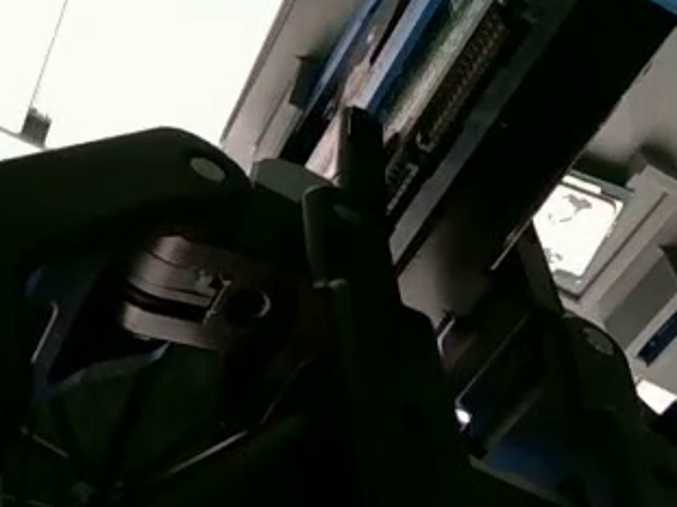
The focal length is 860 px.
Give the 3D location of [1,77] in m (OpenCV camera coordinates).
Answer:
(-0.112, -0.058, 0.285)

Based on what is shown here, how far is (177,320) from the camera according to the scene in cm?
10.7

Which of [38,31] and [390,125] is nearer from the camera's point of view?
[390,125]

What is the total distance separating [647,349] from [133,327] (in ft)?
0.74

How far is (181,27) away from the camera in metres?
0.27

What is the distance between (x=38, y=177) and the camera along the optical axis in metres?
0.10

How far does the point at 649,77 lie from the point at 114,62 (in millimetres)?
170

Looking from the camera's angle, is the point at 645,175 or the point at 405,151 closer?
the point at 405,151

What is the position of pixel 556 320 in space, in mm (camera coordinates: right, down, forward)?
(33, 10, 129)

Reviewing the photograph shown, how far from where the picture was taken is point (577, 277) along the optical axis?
290 millimetres

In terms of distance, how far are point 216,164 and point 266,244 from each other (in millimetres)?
13

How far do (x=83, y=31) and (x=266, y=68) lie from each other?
0.197 feet

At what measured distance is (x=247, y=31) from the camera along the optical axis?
0.896 ft

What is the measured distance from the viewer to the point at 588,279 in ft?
0.96

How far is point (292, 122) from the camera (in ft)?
0.84

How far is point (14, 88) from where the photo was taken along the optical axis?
28.7cm

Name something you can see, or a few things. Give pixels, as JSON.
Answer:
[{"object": "disk", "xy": [525, 25]}]
